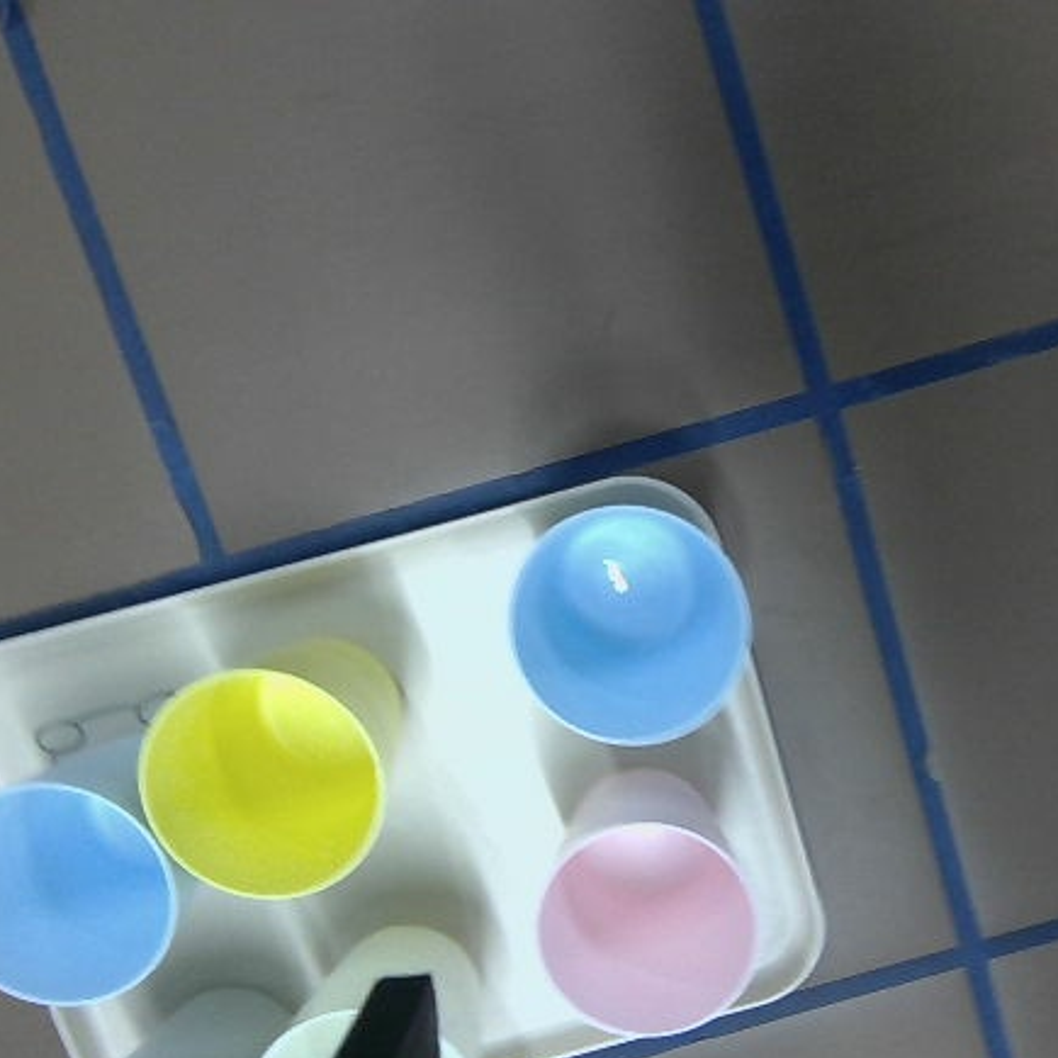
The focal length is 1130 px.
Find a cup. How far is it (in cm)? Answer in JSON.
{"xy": [645, 901], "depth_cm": 40.8}
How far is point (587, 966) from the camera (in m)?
0.38
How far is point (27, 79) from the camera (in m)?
0.40
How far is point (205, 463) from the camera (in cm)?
42.3
